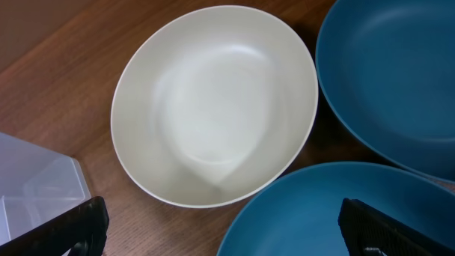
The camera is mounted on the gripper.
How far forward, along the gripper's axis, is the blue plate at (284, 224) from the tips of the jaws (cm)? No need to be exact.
8
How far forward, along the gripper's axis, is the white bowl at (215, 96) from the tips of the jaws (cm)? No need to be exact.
19
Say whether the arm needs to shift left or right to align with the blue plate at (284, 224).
right
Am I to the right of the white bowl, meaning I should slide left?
Yes
